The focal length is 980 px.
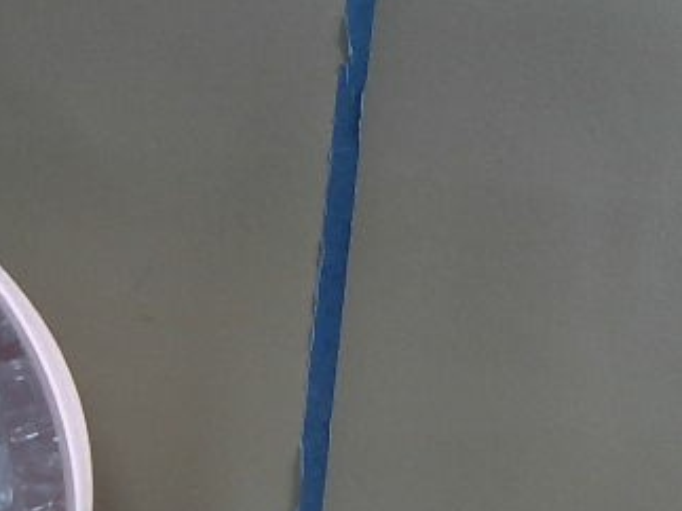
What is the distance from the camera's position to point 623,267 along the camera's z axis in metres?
0.338

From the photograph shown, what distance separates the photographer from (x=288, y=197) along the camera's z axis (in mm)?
344

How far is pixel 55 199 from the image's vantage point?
1.137ft

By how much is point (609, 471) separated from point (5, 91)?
24.8 cm

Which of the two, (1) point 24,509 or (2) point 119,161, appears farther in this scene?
(2) point 119,161

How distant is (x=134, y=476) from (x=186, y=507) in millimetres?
22

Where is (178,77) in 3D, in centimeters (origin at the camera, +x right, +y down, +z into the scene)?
(-5.6, -6.1, 34.6)

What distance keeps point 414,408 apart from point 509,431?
0.035 metres

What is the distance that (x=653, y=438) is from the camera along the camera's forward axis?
337 mm

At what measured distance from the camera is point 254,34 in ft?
1.132

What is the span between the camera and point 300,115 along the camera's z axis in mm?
344

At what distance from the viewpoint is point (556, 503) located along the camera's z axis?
0.338 metres

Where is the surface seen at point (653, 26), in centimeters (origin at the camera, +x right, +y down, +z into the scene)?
(10.8, -7.9, 33.9)

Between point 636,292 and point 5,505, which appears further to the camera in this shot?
point 636,292

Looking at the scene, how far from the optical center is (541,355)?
0.339 metres

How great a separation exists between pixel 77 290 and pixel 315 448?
0.327 ft

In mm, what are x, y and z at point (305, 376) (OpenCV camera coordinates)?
(-13, 43, 342)

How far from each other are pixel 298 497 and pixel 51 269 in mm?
117

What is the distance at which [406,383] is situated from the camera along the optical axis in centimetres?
34.1

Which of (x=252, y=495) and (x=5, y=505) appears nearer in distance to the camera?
(x=5, y=505)

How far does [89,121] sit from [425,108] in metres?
0.116
